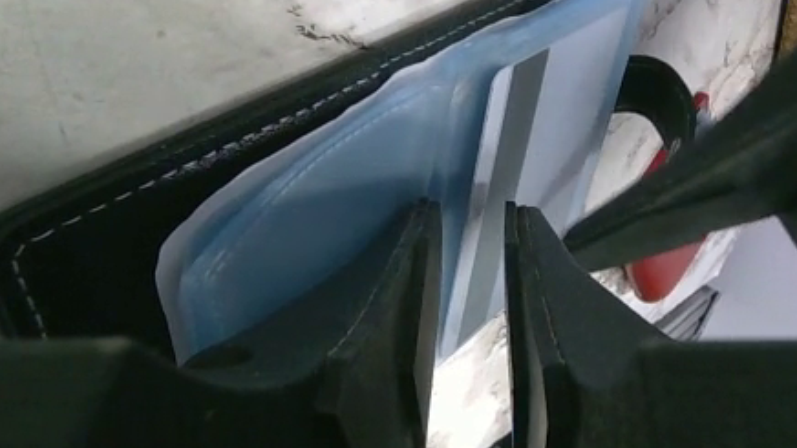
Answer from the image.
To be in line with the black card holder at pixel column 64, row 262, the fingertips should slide 4.4 centimetres left.
